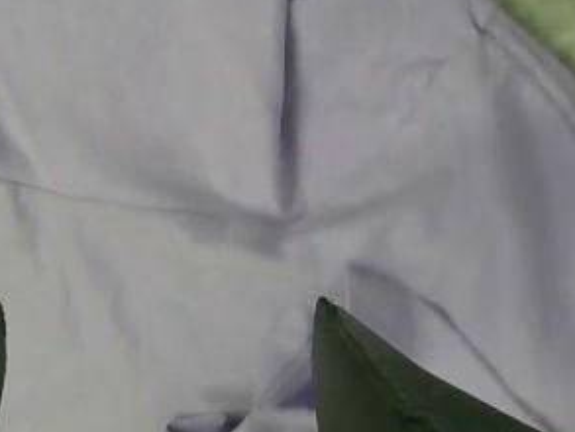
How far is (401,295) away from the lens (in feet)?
0.896

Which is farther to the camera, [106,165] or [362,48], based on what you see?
[106,165]

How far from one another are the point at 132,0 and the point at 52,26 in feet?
0.122

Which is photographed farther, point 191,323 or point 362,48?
point 191,323

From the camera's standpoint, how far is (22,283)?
322 mm

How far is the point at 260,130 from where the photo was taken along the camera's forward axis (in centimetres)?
27.3

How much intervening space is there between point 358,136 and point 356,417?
0.544ft

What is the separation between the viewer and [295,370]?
0.952 feet

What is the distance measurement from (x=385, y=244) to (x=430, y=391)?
0.171m

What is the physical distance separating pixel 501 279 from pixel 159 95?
0.135 m

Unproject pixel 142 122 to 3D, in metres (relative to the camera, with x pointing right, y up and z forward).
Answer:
(-0.055, 0.035, 0.287)

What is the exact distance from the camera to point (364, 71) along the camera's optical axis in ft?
0.850

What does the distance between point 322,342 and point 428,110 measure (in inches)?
5.48

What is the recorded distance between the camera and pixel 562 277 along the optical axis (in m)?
0.256

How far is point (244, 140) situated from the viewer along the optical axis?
0.907ft

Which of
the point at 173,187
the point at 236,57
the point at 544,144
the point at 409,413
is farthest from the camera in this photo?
the point at 173,187

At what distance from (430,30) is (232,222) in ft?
0.315

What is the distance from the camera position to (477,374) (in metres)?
0.271

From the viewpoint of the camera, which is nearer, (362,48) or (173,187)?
(362,48)

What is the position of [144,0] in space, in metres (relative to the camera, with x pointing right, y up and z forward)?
(-0.052, 0.078, 0.276)

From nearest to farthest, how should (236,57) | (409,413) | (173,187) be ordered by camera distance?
(409,413) < (236,57) < (173,187)

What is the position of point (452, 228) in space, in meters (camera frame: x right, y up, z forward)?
(0.053, -0.004, 0.263)

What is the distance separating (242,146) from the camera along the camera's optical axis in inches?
10.91
